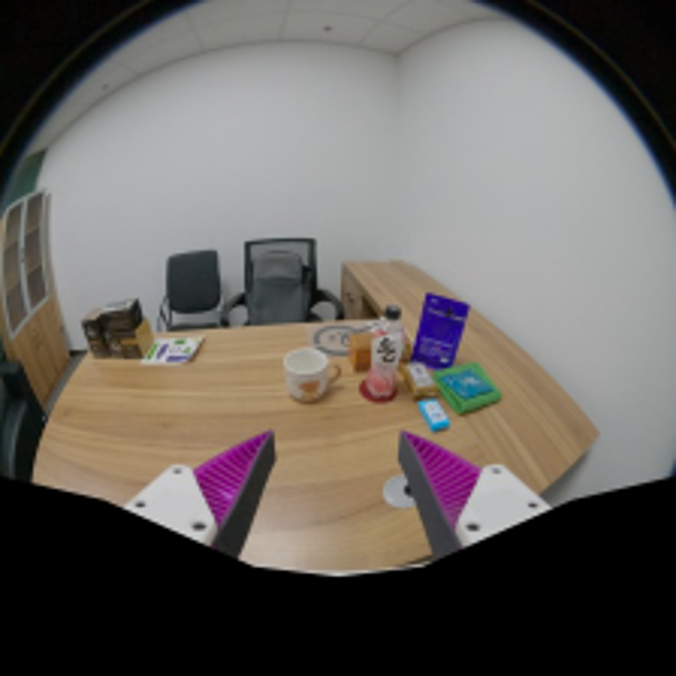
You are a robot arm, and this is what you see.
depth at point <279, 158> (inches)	56
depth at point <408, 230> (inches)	64
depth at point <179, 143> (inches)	46
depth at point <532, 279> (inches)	30
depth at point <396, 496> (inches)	15
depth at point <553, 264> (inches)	25
